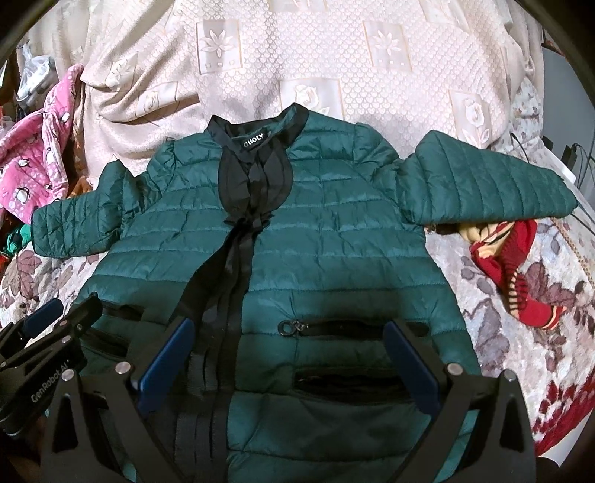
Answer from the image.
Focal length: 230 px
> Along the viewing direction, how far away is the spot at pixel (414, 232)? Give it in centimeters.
24.8 cm
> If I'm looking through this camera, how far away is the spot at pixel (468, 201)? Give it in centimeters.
22.9 cm
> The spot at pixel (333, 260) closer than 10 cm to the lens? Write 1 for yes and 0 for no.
0
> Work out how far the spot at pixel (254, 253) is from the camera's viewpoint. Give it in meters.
0.239 m
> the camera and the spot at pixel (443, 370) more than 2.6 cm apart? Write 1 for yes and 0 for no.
1
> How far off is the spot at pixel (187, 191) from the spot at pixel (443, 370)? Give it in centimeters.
39.7 cm
